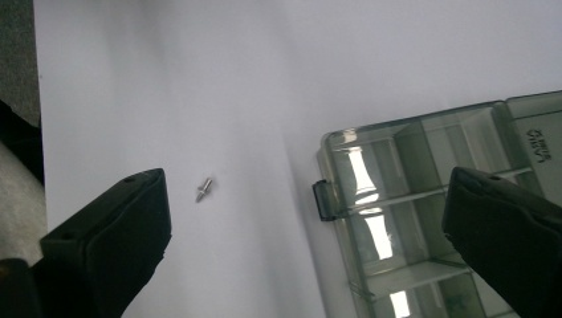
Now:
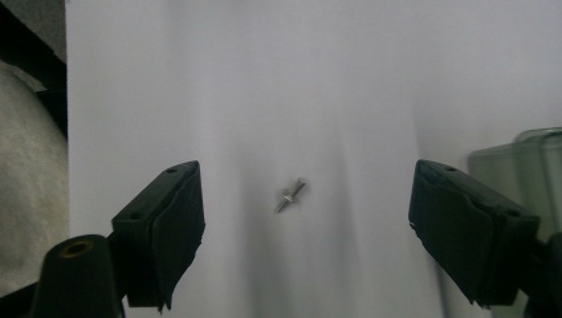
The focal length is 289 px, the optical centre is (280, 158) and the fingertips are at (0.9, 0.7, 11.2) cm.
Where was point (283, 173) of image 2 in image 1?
[198, 174]
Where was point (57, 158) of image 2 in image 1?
[30, 191]
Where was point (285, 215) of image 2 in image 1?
[202, 204]
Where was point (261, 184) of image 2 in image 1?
[184, 183]
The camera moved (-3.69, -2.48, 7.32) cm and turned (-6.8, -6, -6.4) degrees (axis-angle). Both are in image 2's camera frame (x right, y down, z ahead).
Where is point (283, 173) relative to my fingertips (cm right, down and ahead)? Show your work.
Match in image 1: (198, 174)
Lens distortion: small
Without the rotation = (198, 174) rotated by (6.8, 6, 6.4) degrees = (230, 132)
Parallax in x = 230 − 283 = -53 px
Pixels from centre = 230 − 280 = -50 px
Depth = (focal length × move right − pixels from centre × move ahead) ÷ parallax = (289 × (-3.69) − (-50) × 7.32) ÷ (-53) = (-1066.41 − (-366)) ÷ (-53) = -700.41 ÷ (-53) = 13.2 cm
Right of the camera = (x − centre x) × depth ÷ focal length = (283 − 280) × 13.2 ÷ 289 = 0.1 cm
Down from the camera = (y − centre y) × depth ÷ focal length = (173 − 158) × 13.2 ÷ 289 = 0.7 cm
From the fingertips = (right, down, depth) − fingertips = (0.1, 0.7, 13.2) − (0.9, 0.7, 11.2) = (-0.8, 0.0, 2.0) cm
Between the fingers? no
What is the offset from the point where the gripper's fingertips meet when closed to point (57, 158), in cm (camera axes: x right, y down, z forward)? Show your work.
Match in image 1: (30, 191)
Lens distortion: small
Without the rotation = (30, 191) rotated by (6.8, 6, 6.4) degrees = (79, 131)
Parallax in y = 131 − 158 = -27 px
Pixels from centre = 131 − 158 = -27 px
Depth = (focal length × move down − pixels from centre × move ahead) ÷ parallax = (289 × (-2.48) − (-27) × 7.32) ÷ (-27) = (-716.72 − (-197.64)) ÷ (-27) = -519.08 ÷ (-27) = 19.2 cm
Right of the camera ≈ -15.0 cm
Down from the camera ≈ 0.0 cm
From the fingertips = (right, down, depth) − fingertips = (-15.0, 0.0, 19.2) − (0.9, 0.7, 11.2) = (-15.9, -0.7, 8.0) cm
Between the fingers? no
